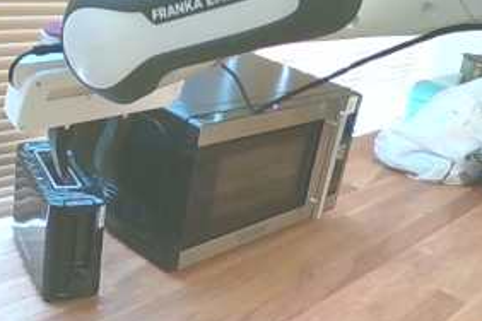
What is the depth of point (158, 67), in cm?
50.3
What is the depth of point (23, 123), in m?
0.688
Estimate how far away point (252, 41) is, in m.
0.454
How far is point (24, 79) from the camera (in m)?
0.659
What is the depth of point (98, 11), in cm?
50.9
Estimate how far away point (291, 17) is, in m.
0.432
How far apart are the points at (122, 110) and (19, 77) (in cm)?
13.2
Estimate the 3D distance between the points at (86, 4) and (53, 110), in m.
0.202
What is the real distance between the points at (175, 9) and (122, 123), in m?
0.325
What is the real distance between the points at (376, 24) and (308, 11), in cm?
4.6
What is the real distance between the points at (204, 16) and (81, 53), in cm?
11.4
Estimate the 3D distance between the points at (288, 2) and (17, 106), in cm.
34.0
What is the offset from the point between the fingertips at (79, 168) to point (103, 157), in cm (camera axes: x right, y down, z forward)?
2.8, -1.3, 0.5
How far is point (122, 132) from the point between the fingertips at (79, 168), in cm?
7.2
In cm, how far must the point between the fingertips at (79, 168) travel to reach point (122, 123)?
8.2
